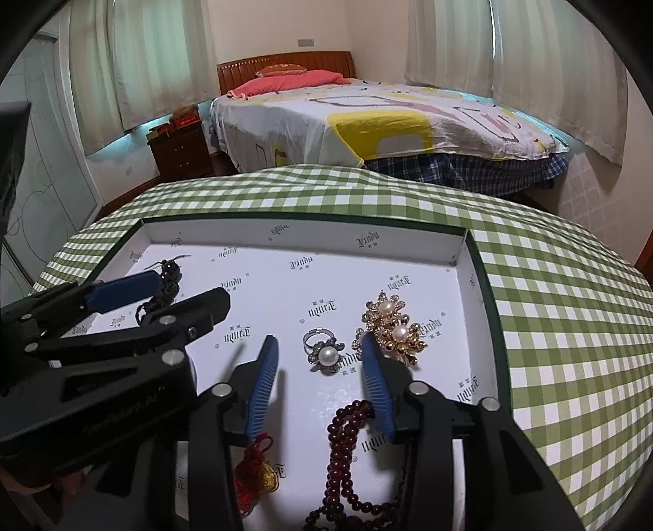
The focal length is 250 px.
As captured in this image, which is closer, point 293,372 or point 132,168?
point 293,372

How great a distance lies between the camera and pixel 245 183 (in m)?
0.33

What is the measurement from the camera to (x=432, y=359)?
0.13 m

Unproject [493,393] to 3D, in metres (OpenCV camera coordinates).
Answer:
(0.087, 0.057, 0.092)

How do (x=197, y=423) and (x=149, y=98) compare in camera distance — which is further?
(x=149, y=98)

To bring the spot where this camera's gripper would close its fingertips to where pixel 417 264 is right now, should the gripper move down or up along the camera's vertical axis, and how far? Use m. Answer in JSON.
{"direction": "up", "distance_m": 0.049}

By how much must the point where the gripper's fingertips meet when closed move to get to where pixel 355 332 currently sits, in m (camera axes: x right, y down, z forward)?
(0.022, -0.004, 0.023)

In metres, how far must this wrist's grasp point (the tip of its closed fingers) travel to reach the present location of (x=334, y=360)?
0.01

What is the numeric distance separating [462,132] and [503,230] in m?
0.39

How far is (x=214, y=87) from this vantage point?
152.1cm

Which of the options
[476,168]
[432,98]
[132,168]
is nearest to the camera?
[476,168]

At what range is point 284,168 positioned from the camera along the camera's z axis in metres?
0.36

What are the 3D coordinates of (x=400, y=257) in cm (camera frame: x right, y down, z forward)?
(6.6, -1.8, 19.2)

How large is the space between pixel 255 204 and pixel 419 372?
243 millimetres

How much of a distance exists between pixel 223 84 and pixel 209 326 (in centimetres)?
239.1

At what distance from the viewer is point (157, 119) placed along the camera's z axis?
59.18 inches

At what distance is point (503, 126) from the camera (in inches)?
23.72

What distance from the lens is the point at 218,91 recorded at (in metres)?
1.57

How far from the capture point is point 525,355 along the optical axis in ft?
0.40

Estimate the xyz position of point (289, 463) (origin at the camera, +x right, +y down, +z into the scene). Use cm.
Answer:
(-1.4, 9.2, 10.1)

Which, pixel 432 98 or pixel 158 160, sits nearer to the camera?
pixel 432 98

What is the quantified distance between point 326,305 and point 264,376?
0.281ft

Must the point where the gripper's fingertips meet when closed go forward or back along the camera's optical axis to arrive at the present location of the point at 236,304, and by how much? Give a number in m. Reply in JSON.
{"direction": "forward", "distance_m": 0.047}

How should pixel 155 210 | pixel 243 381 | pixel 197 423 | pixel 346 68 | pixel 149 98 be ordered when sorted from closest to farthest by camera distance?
pixel 197 423 < pixel 243 381 < pixel 155 210 < pixel 149 98 < pixel 346 68

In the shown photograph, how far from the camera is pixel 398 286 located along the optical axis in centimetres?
17.4

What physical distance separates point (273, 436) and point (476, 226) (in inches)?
9.84

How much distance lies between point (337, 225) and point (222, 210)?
0.551 feet
